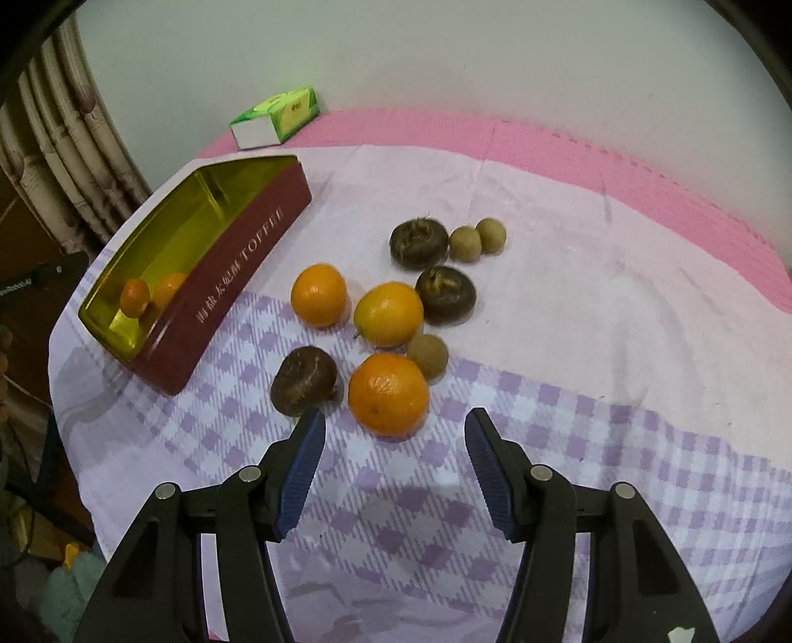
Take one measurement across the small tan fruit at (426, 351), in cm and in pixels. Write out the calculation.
Real size ≈ 2.6 cm
Opposite edges: (414, 337), (445, 373)
Apparent size = sqrt((445 - 414)^2 + (373 - 337)^2) = 48 px
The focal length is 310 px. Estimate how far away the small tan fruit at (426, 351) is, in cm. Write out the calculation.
Depth = focal length * real size / apparent size = 310 * 2.6 / 48 = 16.8 cm
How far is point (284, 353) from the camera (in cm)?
18.9
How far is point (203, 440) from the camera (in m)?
0.163
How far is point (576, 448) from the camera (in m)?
0.141
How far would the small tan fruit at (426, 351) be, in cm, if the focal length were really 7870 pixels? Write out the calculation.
Depth = focal length * real size / apparent size = 7870 * 2.6 / 48 = 426.3 cm
